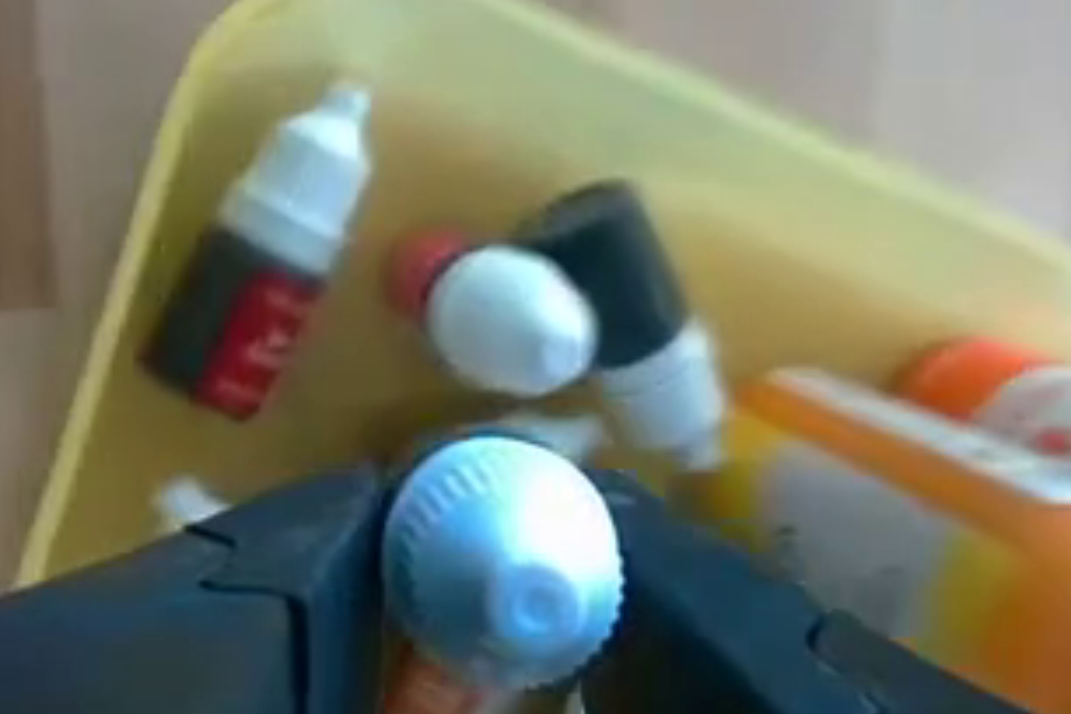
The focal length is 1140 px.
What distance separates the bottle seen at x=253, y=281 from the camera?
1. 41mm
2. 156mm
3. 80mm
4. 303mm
2.
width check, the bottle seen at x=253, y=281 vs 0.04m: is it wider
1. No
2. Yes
1.
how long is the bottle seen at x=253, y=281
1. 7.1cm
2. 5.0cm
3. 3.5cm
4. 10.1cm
2.
